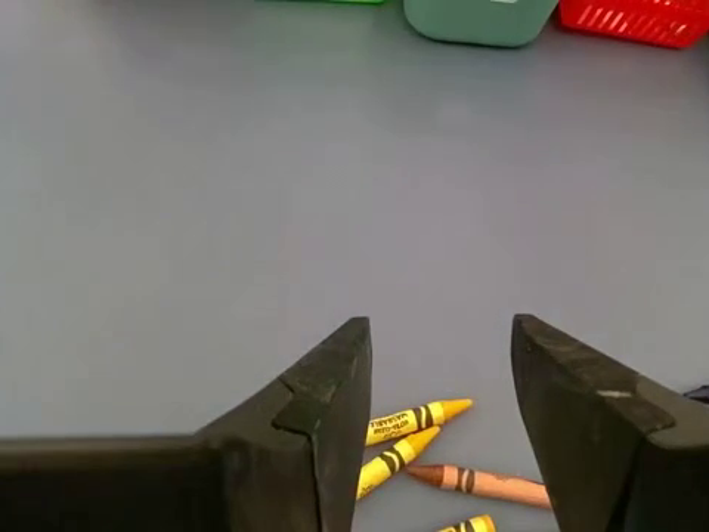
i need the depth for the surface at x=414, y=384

19.6 centimeters

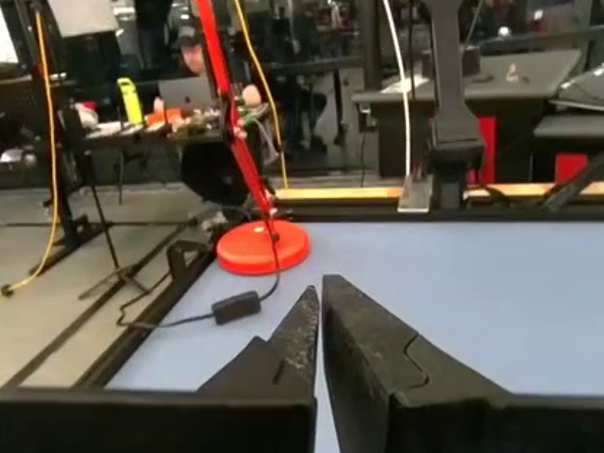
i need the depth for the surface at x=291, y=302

61.0 centimeters

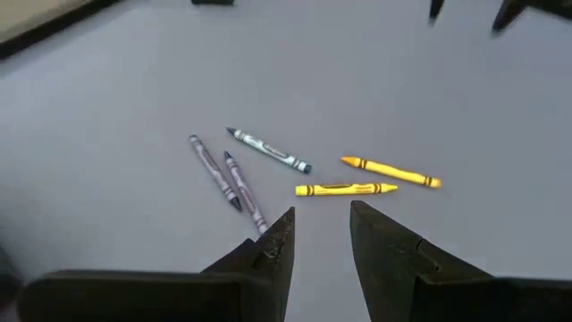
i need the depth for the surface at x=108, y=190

25.4 centimeters

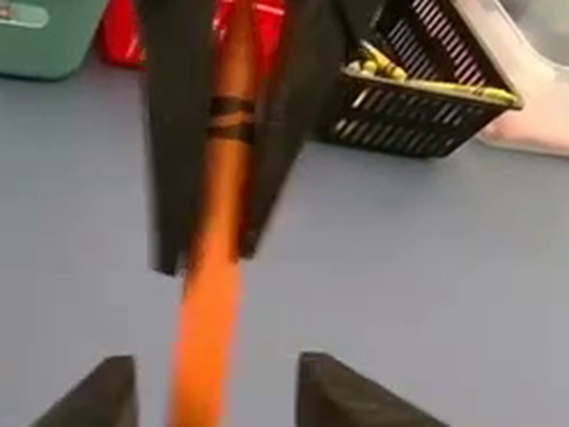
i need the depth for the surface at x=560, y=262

43.8 centimeters

